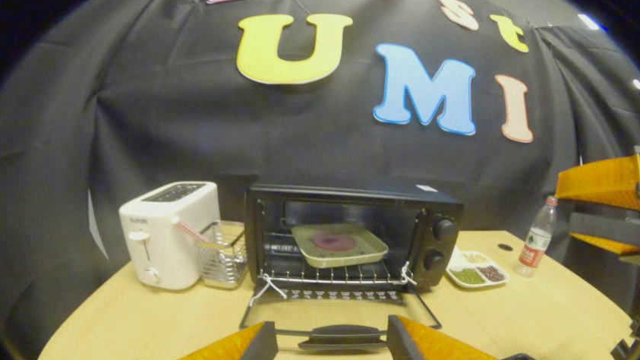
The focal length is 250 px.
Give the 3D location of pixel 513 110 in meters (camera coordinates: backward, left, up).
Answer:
(-0.691, -0.743, 0.351)

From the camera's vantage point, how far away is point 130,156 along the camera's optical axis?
0.636 metres

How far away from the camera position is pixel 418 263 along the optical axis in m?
0.372

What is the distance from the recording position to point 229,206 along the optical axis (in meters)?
0.708

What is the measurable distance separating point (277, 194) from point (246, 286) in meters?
0.221

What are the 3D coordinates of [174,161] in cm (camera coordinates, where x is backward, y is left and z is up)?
(-66.7, 45.2, 8.3)

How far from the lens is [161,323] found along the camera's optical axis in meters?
0.262

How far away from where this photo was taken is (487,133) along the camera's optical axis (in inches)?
27.65

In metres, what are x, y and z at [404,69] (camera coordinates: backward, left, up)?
(-0.672, -0.260, 0.411)

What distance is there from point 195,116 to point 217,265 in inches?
19.87

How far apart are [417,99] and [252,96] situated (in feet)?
1.620

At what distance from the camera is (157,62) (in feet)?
1.919

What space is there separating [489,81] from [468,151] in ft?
1.155

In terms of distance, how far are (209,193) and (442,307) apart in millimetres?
537

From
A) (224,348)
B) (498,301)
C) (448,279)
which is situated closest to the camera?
(224,348)

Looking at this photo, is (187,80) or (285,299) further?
(187,80)

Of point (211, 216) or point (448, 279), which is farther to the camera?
point (211, 216)

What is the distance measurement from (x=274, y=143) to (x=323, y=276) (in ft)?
1.475

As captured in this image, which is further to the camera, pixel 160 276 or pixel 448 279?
pixel 448 279

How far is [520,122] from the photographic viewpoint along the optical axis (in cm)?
69.4

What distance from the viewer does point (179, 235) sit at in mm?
358

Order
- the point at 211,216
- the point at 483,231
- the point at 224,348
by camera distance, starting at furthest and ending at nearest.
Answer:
the point at 483,231
the point at 211,216
the point at 224,348

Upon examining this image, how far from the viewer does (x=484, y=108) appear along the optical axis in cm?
69.3
